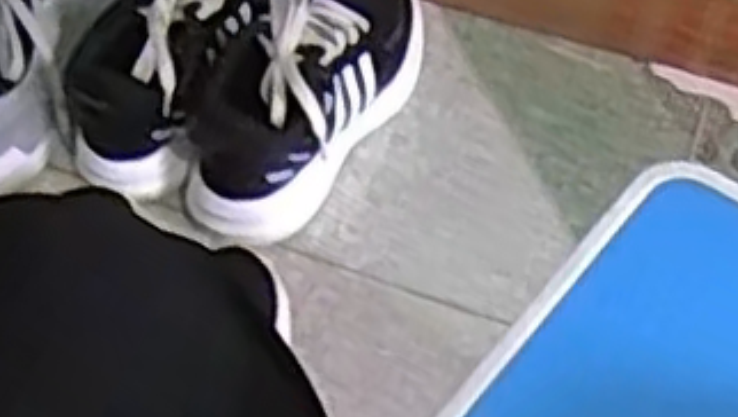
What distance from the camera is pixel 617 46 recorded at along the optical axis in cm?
100.5

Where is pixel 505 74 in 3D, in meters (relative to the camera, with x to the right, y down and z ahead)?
(0.099, -0.097, 1.007)

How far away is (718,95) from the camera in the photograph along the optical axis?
3.323ft

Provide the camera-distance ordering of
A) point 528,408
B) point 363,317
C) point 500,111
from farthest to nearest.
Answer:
point 500,111 → point 363,317 → point 528,408

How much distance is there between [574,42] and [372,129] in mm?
170

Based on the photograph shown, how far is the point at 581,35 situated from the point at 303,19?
0.707 feet

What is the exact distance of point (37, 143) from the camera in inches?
37.43

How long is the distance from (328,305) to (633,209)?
1.663 feet

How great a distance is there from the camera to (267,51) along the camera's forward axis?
911 mm

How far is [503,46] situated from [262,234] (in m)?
0.24

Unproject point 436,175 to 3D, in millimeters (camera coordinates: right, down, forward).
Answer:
(47, -23, 965)

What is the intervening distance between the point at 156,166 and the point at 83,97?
75mm

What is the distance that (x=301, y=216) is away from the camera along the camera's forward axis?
93.5cm

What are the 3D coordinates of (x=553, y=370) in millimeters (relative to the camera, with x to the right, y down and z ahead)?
(51, 44, 379)

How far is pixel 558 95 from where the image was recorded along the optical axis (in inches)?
39.40

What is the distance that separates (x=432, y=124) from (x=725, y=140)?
204 millimetres

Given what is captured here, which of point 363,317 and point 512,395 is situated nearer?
point 512,395

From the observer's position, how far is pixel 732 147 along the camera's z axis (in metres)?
0.96

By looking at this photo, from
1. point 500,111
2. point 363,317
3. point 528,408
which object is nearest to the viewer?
point 528,408

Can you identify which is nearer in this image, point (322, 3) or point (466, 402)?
point (466, 402)

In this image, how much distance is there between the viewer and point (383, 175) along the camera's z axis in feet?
3.17

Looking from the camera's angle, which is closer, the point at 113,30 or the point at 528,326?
the point at 528,326

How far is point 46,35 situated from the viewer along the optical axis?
0.95 m
